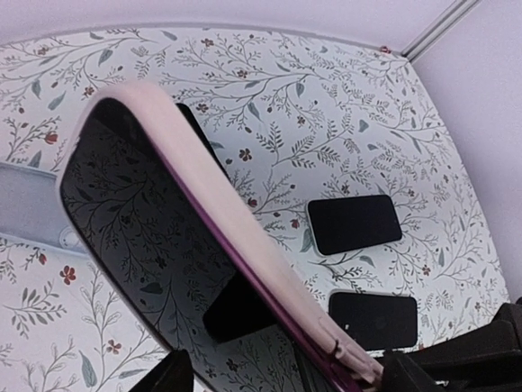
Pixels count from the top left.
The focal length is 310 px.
[request] Does the dark phone at (381, 322) lie on the left-hand or right-hand side of the gripper?
[reply] right
[request] Let me know the depth of the dark phone at (381, 322). Answer in centimeters.
[reply] roughly 35.7 cm
